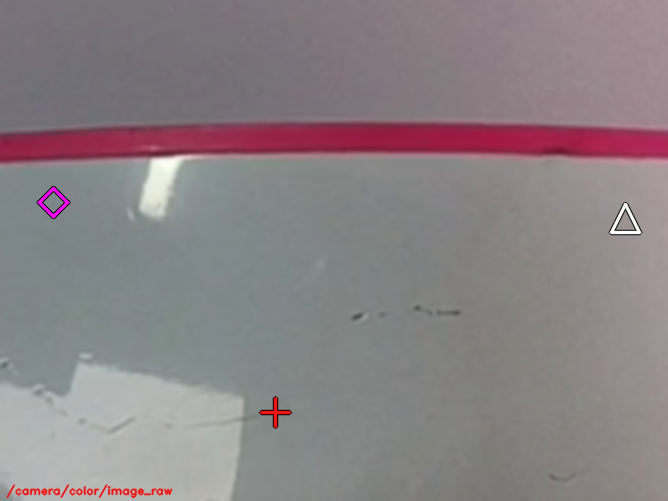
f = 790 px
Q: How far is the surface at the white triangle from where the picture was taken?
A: 148 mm
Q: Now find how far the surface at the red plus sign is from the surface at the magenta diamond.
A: 58 mm
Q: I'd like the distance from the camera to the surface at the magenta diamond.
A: 143 mm
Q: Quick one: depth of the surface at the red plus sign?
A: 141 mm
